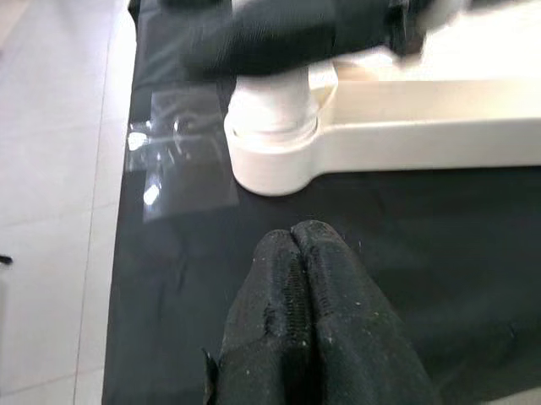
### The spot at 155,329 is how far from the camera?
approximately 156 millimetres

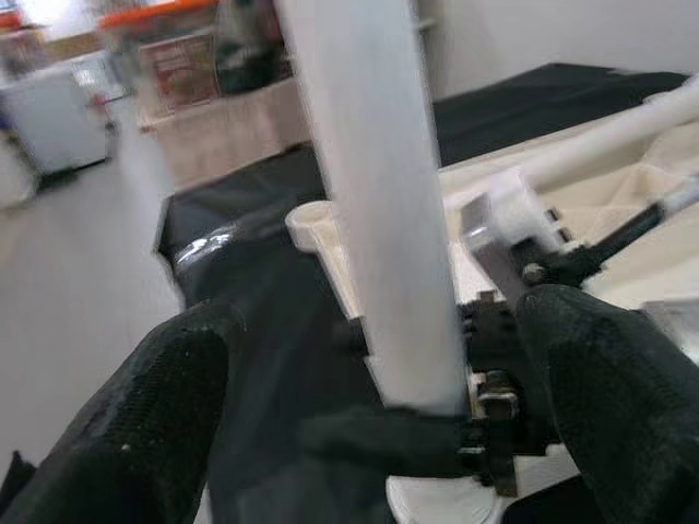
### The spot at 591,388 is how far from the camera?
approximately 74 millimetres

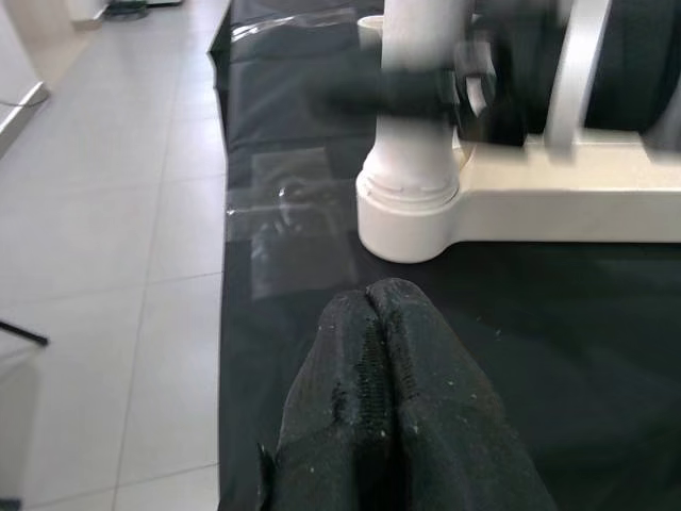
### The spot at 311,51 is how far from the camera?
approximately 525 millimetres

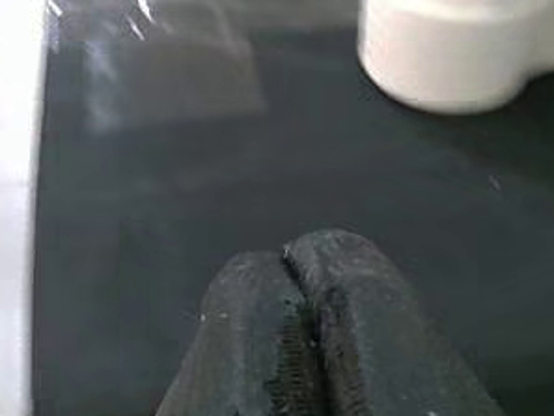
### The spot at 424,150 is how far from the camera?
approximately 223 millimetres

